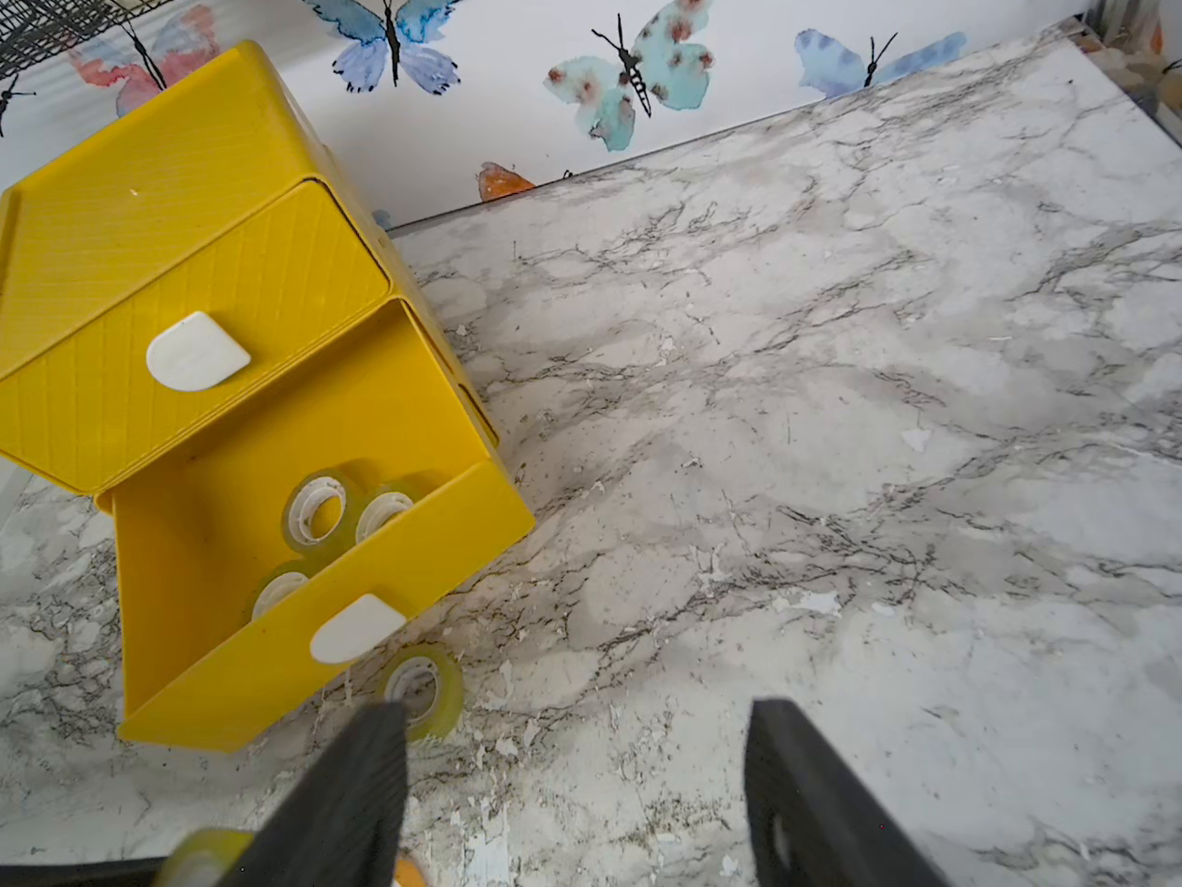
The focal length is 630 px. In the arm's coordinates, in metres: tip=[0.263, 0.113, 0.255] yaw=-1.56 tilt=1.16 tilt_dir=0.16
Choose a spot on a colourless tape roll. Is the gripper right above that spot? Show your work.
Colourless tape roll: pixel (418, 675)
Going straight down, the gripper lands at: (738, 866)
Error right in the picture ≈ -0.171 m
Error up in the picture ≈ 0.088 m
Picture right, in the arm's axes = (cos(yaw), sin(yaw)) = (cos(-1.56), sin(-1.56)) = (0.011, -1.000)
Picture up, in the arm's axes = (-sin(yaw), cos(yaw)) = (1.000, 0.011)
Move = error right × picture right + error up × picture up = -0.171 × (0.011, -1.000) + 0.088 × (1.000, 0.011) = (0.086, 0.172) m
Goal = tip + move = (0.263, 0.113) + (0.086, 0.172) = (0.349, 0.285) m
Distance to move = √(0.086² + 0.172²) = 0.192 m
Lined up (within 0.02 m)? 0.192 ≥ 0.02, so no
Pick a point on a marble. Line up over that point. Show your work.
Marble: pixel (962, 452)
Going straight down, the gripper lands at: (738, 866)
Error right in the picture ≈ 0.149 m
Error up in the picture ≈ 0.172 m
Picture right, in the arm's axes = (cos(yaw), sin(yaw)) = (cos(-1.56), sin(-1.56)) = (0.011, -1.000)
Picture up, in the arm's axes = (-sin(yaw), cos(yaw)) = (1.000, 0.011)
Move = error right × picture right + error up × picture up = 0.149 × (0.011, -1.000) + 0.172 × (1.000, 0.011) = (0.174, -0.147) m
Goal = tip + move = (0.263, 0.113) + (0.174, -0.147) = (0.437, -0.034) m
Distance to move = √(0.174² + (-0.147)²) = 0.228 m
Lined up already (within 0.02 m)? 0.228 ≥ 0.02, so no
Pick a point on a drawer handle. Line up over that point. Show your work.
Drawer handle: pixel (368, 620)
Going straight down, the gripper lands at: (738, 866)
Error right in the picture ≈ -0.146 m
Error up in the picture ≈ 0.084 m
Picture right, in the arm's axes = (cos(yaw), sin(yaw)) = (cos(-1.56), sin(-1.56)) = (0.011, -1.000)
Picture up, in the arm's axes = (-sin(yaw), cos(yaw)) = (1.000, 0.011)
Move = error right × picture right + error up × picture up = -0.146 × (0.011, -1.000) + 0.084 × (1.000, 0.011) = (0.082, 0.147) m
Goal = tip + move = (0.263, 0.113) + (0.082, 0.147) = (0.345, 0.260) m
Distance to move = √(0.082² + 0.147²) = 0.168 m
Lined up already (within 0.02 m)? 0.168 ≥ 0.02, so no
